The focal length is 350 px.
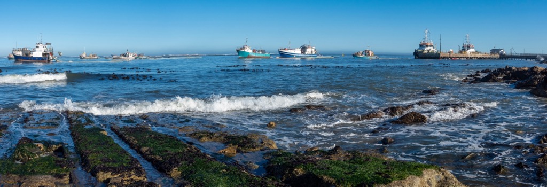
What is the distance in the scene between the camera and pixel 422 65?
63.3 meters

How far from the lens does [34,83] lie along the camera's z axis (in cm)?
3025

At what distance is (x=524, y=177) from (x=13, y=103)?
73.2ft

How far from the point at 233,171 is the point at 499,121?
12.0m

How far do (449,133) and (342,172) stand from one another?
6989mm

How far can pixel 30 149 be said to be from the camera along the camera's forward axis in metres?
9.23

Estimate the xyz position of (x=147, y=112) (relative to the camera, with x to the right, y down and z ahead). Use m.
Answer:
(-6.15, 0.93, 17.00)

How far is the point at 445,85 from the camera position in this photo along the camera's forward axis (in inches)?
1187

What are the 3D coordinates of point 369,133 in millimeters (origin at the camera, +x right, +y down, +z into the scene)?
(3482, 1445, 12633)

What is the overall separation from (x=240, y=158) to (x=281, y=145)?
7.22 ft

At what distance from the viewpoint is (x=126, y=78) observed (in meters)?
35.7

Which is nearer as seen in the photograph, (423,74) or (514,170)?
(514,170)

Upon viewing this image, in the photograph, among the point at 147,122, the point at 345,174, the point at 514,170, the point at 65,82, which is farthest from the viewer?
the point at 65,82

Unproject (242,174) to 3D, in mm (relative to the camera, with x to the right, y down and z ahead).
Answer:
(-655, 1725, 7414)

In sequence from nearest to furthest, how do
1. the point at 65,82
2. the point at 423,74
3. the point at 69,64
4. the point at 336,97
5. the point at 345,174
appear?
the point at 345,174
the point at 336,97
the point at 65,82
the point at 423,74
the point at 69,64

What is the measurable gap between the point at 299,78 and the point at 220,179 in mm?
31360

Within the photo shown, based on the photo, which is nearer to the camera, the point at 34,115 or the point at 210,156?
the point at 210,156

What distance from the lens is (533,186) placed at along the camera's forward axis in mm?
7309

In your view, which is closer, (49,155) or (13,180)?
(13,180)

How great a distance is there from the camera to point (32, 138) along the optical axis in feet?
35.9

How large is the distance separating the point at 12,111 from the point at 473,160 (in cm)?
1890

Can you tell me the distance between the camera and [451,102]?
1873 cm

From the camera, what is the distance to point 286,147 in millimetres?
10852
